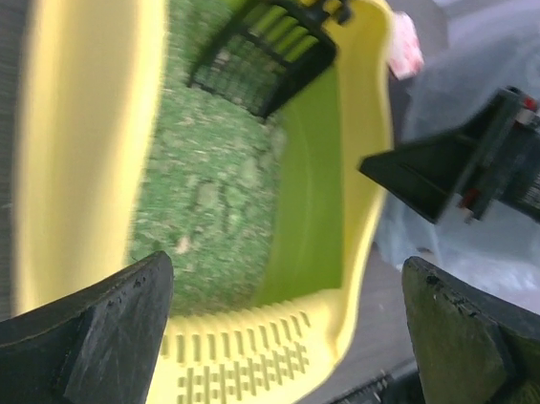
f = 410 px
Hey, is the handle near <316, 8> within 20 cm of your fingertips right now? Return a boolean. false
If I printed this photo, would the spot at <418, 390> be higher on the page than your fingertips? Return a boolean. false
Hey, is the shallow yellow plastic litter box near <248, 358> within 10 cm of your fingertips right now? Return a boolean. false
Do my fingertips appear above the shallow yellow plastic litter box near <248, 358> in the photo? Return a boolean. true
